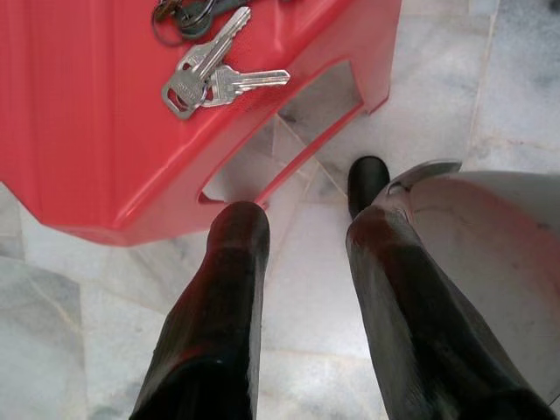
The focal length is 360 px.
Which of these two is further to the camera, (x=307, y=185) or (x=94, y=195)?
(x=307, y=185)

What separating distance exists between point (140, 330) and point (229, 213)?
74.4 centimetres

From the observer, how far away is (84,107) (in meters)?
0.195

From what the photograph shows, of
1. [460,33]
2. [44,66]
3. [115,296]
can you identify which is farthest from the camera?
[115,296]

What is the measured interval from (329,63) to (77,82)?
147mm

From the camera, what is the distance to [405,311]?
0.062 metres

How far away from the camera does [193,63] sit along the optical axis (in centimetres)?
17.5

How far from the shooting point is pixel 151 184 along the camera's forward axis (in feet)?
0.649

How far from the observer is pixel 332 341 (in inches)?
26.53

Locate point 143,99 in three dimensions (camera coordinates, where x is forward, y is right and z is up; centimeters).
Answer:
(18.8, -7.5, 6.0)

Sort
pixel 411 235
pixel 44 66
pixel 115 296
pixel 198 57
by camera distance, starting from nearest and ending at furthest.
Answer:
pixel 411 235
pixel 198 57
pixel 44 66
pixel 115 296

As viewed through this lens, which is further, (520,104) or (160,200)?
(520,104)

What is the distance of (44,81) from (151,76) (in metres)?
0.066

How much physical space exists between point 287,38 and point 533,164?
0.575 meters

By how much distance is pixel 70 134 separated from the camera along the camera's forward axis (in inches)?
7.88

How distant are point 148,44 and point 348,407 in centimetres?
72.3

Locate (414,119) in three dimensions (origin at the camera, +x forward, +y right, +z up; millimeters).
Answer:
(592, 216, 156)

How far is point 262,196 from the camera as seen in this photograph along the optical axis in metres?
0.511

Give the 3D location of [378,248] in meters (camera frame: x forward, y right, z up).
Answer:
(0.076, 0.020, -0.008)

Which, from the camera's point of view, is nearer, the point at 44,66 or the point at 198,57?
the point at 198,57

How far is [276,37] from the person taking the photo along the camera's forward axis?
172mm

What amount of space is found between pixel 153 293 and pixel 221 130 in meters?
0.610

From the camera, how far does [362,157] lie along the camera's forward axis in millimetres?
606
